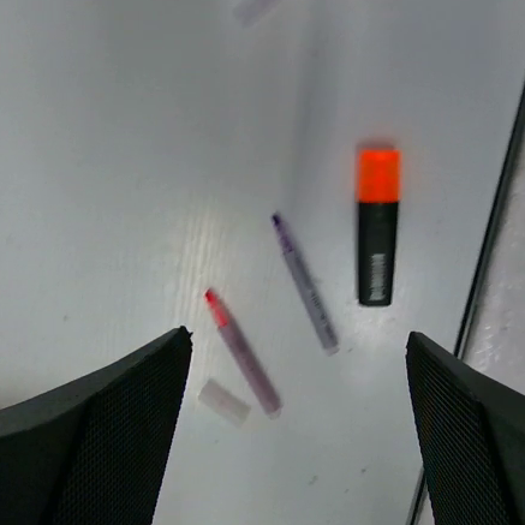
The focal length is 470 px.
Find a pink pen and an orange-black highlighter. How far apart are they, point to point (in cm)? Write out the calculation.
Pink pen: at (250, 367), depth ≈ 34.6 cm
Orange-black highlighter: at (379, 165), depth ≈ 30.3 cm
Offset across the image ≈ 16.4 cm
Depth offset = 34.6 − 30.3 = 4.3 cm
Total distance = √(offset across the image² + depth offset²) = √(16.4² + 4.3²) = 17.0 cm
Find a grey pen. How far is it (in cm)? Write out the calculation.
Position in the image: (293, 258)
Edge pixels: (273, 213), (334, 352)
Size in the image = √((334 − 273)² + (352 − 213)²) = 152 px
True size ≈ 10.9 cm
Distance from the camera = focal length × true size ÷ size in the image = 470 × 10.9 ÷ 152 = 33.7 cm
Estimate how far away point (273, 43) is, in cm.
29.1
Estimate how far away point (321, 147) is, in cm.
30.8
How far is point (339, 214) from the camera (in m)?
0.320
